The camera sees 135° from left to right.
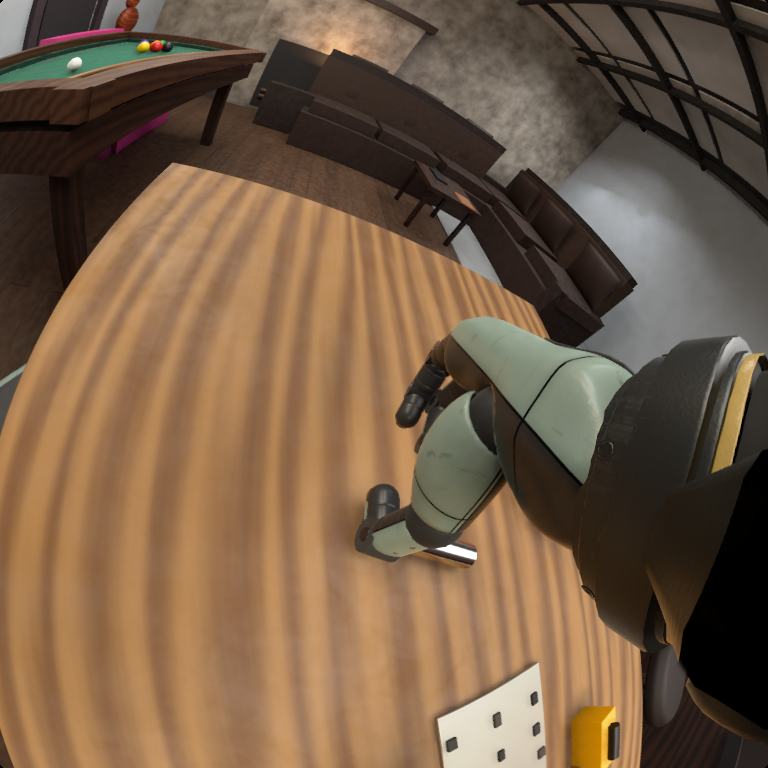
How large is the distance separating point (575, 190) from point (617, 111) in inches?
67.67

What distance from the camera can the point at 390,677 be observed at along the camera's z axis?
17.3 centimetres

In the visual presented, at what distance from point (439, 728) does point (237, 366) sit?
0.346 m

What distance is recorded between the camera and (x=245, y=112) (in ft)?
8.595

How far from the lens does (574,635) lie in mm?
270

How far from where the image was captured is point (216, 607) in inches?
5.94

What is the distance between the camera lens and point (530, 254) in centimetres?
284.1

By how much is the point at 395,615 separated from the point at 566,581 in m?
0.253

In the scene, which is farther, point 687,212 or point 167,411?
point 687,212

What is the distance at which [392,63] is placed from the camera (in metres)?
2.534

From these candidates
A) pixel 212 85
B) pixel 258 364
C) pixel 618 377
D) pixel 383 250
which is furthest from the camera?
pixel 212 85

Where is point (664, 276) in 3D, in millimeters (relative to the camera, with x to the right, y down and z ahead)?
(3392, -1300, 2762)

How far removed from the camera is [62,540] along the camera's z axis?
11.4 cm

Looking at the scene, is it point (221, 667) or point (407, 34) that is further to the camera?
point (407, 34)

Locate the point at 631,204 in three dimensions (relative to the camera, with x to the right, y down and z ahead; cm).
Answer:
(343.9, -249.4, 312.1)

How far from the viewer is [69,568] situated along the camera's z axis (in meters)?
0.108

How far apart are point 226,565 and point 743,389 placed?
0.239m

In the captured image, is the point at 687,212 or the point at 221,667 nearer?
the point at 221,667

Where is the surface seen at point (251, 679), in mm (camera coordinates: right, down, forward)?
(-83, 186, 133)

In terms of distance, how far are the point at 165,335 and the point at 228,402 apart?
3.23 inches

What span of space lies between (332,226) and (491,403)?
17.27 inches

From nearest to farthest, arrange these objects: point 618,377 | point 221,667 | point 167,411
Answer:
point 618,377, point 221,667, point 167,411

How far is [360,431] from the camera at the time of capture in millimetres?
281
